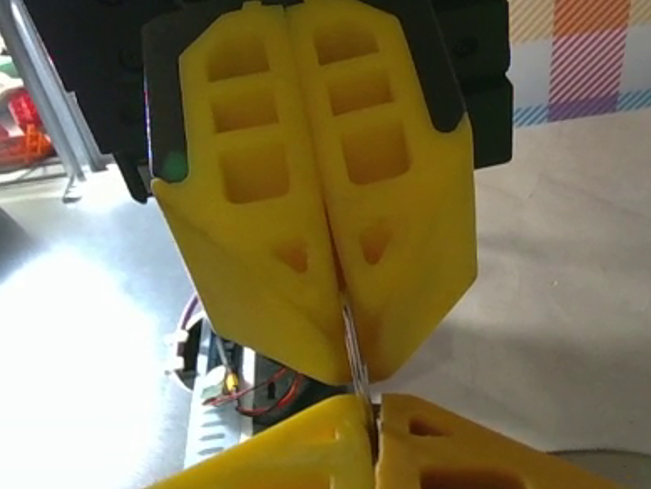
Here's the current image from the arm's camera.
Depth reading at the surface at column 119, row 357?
569 mm

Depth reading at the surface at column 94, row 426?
522 mm

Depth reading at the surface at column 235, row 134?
103 mm

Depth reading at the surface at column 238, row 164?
103 mm

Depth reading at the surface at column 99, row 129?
150 mm

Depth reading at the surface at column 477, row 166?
164 mm

